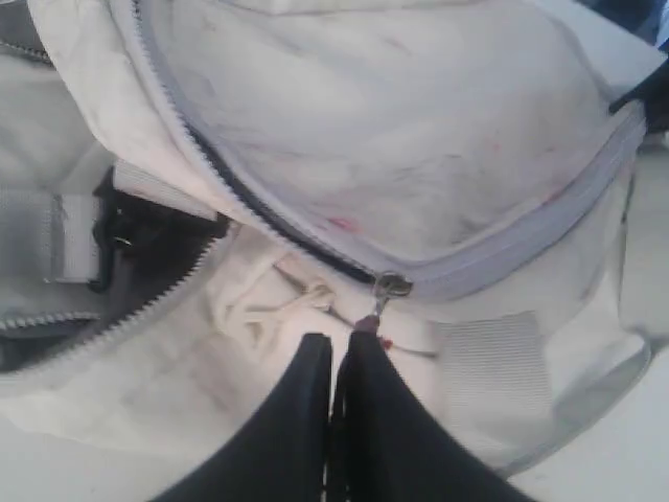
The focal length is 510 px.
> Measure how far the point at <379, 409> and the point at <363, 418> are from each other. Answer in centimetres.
0.3
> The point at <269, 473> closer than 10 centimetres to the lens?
yes
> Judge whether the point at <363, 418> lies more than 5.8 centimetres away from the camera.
yes
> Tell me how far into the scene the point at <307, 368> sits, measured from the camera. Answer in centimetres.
9.6
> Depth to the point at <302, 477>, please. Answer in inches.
2.6
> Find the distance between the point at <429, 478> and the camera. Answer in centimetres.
6.5
